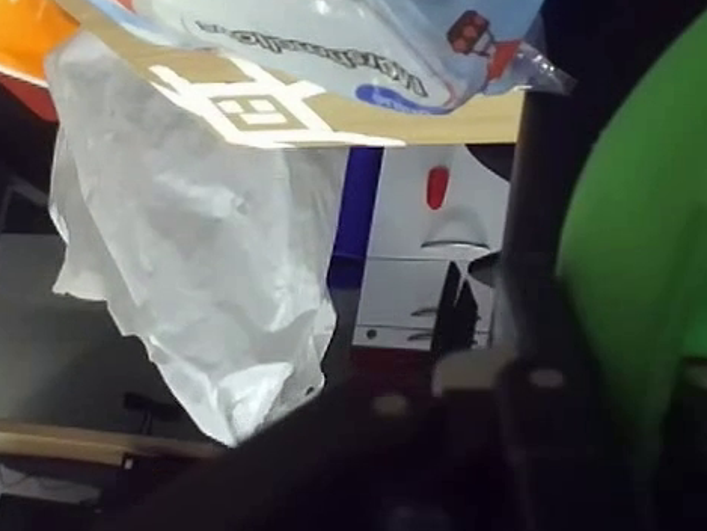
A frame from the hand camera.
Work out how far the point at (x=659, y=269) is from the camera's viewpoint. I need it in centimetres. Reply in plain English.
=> The distance from the camera to the point at (x=659, y=269) is 12.5 cm.
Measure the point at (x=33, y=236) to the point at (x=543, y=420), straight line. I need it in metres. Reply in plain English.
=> The straight-line distance between the point at (x=33, y=236) and the point at (x=543, y=420) is 3.344 m.
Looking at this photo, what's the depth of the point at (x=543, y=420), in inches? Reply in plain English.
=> Measured from the camera, the point at (x=543, y=420) is 4.5 in away.
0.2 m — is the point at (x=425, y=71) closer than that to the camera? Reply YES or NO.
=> NO.
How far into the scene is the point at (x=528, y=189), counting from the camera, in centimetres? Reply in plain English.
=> Seen from the camera, the point at (x=528, y=189) lies at a depth of 31.9 cm.
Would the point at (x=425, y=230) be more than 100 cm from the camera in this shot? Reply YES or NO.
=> YES.
